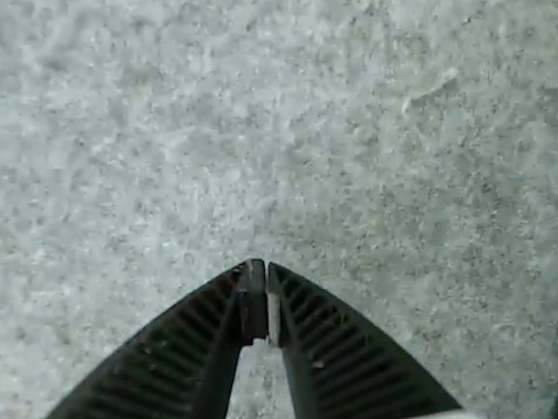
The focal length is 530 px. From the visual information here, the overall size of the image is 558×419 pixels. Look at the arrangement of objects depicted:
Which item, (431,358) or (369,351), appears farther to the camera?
(431,358)

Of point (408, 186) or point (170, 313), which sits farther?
point (408, 186)

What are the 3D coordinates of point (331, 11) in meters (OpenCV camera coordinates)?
(0.016, -0.059, 0.158)

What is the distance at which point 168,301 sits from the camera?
16.2 cm

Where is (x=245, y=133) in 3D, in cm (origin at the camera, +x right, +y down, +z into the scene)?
(-1.0, -2.3, 16.0)

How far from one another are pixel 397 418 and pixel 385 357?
0.015 m

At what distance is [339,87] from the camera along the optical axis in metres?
0.160

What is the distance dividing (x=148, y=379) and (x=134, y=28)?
104 mm

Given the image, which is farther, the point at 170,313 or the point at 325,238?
the point at 325,238

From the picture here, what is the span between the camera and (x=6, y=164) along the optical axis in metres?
0.156

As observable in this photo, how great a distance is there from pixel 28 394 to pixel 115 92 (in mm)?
93

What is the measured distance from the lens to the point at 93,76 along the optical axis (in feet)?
0.509

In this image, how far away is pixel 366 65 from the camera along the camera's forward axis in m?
0.160

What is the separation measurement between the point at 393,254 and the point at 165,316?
82mm

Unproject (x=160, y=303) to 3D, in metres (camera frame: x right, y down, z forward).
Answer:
(-0.036, 0.028, 0.162)

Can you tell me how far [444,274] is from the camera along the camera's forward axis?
0.551 ft

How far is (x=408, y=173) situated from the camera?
0.537ft

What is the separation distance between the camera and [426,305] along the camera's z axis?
0.169m

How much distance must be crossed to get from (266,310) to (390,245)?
0.193ft

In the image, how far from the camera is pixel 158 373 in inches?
3.64

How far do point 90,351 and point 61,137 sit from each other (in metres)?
0.064
